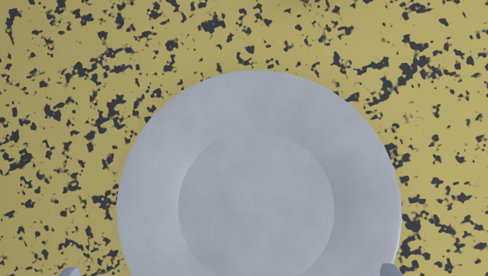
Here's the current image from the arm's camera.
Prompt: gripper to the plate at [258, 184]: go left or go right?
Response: right

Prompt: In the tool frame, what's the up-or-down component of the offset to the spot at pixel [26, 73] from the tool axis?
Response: up: 0.5 in

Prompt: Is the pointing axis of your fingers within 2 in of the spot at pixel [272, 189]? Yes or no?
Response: no

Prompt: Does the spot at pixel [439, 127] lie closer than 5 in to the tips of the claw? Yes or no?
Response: no

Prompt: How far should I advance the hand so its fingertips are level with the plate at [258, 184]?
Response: 6.1 in

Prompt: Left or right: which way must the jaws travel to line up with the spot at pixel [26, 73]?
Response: left

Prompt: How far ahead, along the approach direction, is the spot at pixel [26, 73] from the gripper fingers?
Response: 9.1 in

